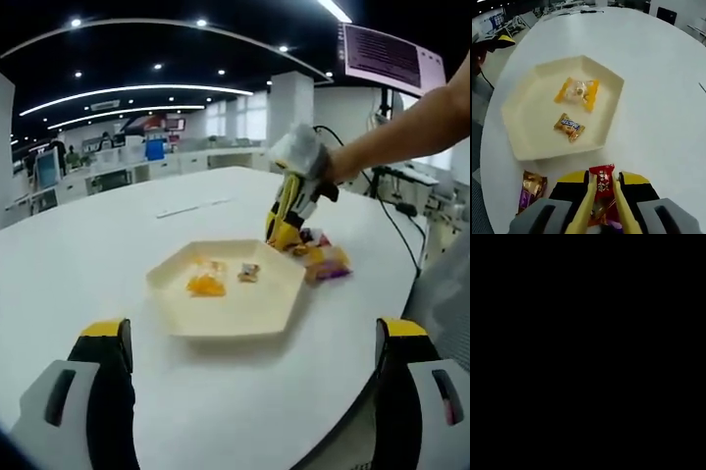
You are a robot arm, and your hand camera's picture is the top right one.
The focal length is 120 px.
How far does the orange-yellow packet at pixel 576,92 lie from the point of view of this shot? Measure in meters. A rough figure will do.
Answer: ~0.19 m.
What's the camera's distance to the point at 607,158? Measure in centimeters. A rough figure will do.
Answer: ~15 cm.
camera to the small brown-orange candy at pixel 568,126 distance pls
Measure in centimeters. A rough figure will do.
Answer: ~17 cm.
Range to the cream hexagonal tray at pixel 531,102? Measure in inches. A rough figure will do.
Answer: ~8 in.
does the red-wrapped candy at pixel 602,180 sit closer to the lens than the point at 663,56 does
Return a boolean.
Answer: True
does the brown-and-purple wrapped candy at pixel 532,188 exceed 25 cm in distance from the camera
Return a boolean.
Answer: False
